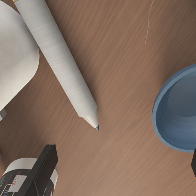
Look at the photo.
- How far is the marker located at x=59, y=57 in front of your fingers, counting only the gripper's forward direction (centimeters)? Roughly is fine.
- 3 centimeters
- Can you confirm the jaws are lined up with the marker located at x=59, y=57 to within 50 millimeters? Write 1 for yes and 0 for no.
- 0
